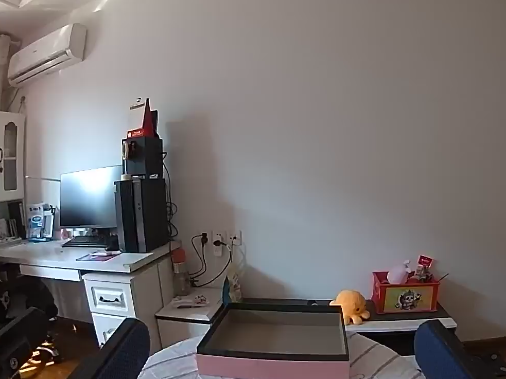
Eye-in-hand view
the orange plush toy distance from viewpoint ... 1454 mm
